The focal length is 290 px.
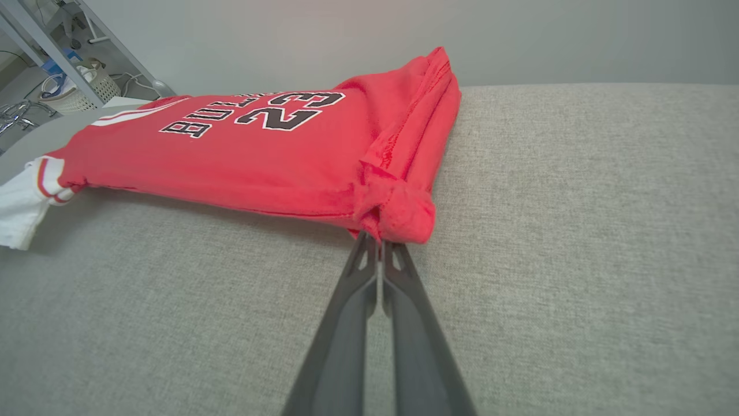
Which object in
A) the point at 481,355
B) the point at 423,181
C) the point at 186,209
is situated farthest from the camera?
the point at 186,209

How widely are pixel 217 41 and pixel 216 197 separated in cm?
45.3

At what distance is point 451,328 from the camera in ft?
0.429

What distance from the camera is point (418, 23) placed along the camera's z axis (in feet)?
1.242

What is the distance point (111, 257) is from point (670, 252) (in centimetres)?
33.8

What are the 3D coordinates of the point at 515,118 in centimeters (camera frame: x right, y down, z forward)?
(10.5, -6.3, 20.0)

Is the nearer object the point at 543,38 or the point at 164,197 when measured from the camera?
the point at 164,197

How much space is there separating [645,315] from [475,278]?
0.072 m

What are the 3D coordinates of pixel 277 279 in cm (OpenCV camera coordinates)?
(-5.2, 4.2, 16.1)

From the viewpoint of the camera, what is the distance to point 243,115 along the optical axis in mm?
255

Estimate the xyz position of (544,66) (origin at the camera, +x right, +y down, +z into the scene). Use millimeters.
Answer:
(242, -193, 382)

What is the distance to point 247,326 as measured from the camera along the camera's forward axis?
0.494 ft

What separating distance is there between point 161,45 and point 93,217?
47.5 cm

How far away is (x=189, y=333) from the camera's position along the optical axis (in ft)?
0.511

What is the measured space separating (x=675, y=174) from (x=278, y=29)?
1.639 ft

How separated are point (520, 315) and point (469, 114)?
14.5 cm

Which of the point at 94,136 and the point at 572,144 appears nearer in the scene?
the point at 572,144

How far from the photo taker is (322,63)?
1.558 ft

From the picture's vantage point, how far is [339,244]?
165 millimetres

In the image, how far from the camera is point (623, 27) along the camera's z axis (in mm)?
319

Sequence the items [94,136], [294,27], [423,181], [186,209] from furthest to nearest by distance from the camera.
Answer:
[294,27] > [94,136] > [186,209] > [423,181]

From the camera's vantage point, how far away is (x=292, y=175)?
6.80 inches

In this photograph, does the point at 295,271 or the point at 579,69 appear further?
the point at 579,69
